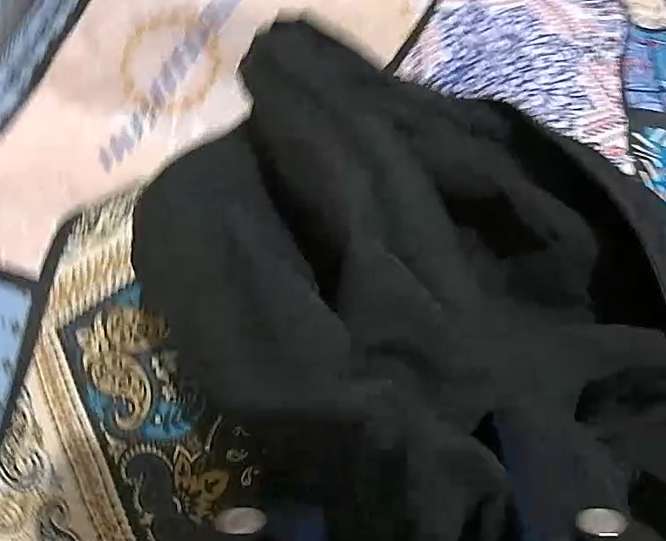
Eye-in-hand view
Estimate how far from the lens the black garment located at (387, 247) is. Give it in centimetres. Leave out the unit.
12.7
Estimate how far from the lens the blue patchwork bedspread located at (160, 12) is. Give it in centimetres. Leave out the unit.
23.8
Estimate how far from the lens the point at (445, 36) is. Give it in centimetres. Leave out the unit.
30.8
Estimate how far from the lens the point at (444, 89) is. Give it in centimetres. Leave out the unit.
31.0
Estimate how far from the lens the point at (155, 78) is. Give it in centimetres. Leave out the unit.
25.1
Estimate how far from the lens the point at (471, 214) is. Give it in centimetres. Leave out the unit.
15.4
